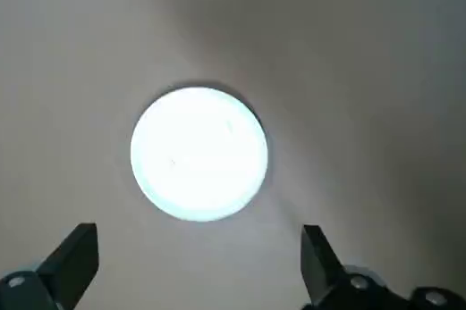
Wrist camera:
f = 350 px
- width of the bright circle at (199, 146): 19cm
